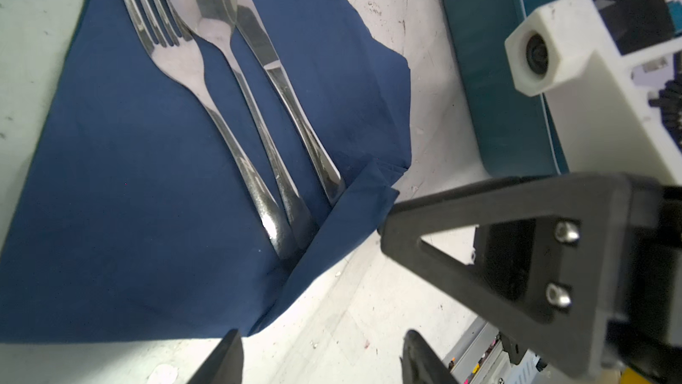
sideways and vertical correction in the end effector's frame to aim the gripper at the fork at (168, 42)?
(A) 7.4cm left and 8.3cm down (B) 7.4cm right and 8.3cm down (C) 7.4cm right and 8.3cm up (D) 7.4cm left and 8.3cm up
D
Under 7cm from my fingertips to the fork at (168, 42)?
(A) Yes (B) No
B
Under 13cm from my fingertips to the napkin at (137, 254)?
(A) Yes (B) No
A
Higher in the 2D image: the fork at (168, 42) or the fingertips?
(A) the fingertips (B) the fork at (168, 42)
B
